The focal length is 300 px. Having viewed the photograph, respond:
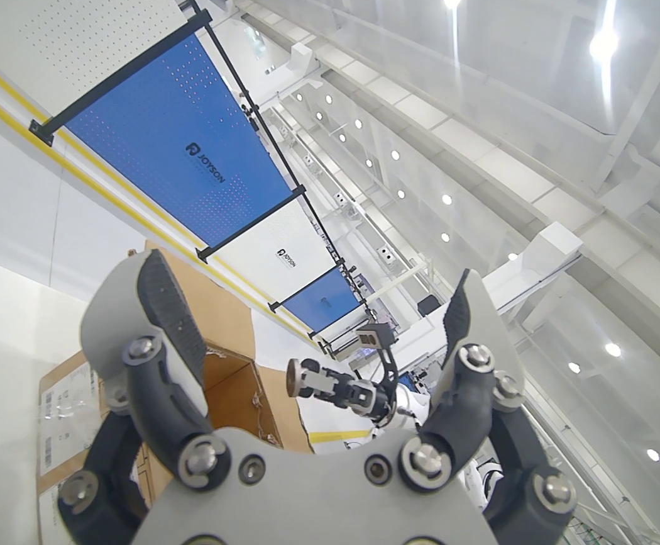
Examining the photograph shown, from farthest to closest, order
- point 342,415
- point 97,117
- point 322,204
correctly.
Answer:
point 322,204, point 342,415, point 97,117

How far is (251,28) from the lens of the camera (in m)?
7.07

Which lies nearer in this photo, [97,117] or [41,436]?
[41,436]

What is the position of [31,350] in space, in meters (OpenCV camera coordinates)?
(-0.402, 0.107, 0.370)

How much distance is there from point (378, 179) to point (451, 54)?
3.31 metres

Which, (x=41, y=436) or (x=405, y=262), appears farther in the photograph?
(x=405, y=262)

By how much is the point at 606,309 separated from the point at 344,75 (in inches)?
259.77

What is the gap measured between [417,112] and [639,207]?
143.02 inches

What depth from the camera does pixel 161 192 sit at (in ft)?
7.12

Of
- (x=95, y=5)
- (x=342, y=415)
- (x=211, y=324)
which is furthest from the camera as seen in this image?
(x=342, y=415)

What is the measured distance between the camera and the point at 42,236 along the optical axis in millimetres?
1231

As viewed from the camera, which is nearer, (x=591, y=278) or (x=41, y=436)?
(x=41, y=436)

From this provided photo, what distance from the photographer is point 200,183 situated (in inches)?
89.15

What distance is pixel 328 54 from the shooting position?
22.039 ft

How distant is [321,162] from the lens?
23.825 feet

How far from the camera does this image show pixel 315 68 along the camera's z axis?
716.7 centimetres

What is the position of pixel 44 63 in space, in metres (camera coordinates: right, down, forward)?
(-1.506, -1.100, 1.354)

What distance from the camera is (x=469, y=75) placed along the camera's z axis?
14.548 feet

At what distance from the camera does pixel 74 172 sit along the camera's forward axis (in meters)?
1.64

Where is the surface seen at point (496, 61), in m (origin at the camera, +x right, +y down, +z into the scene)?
(2.300, -2.914, 3.969)

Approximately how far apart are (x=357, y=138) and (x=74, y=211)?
683.0cm

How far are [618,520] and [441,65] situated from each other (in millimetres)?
8847
